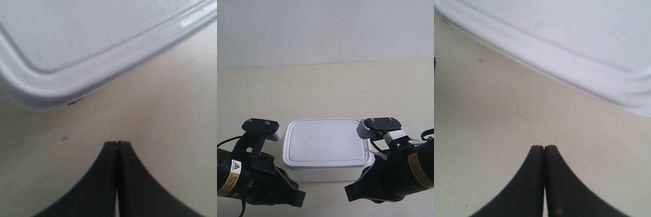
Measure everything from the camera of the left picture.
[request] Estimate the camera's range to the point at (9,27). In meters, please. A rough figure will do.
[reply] 0.10 meters.
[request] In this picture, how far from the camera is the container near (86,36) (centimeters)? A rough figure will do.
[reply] 11 centimeters.
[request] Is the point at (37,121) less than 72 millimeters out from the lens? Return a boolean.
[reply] False
